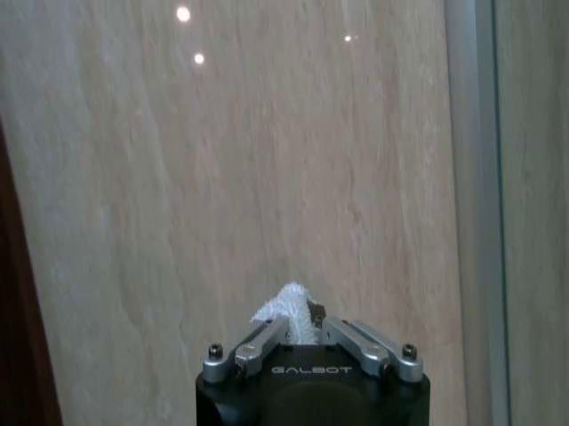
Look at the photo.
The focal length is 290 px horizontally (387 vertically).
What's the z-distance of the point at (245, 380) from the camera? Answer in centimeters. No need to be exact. 12
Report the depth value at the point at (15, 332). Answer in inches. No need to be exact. 11
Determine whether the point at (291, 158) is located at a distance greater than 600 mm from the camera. nope
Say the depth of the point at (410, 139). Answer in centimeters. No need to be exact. 33
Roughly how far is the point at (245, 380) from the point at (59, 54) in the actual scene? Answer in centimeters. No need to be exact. 30
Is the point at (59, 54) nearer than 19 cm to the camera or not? nope
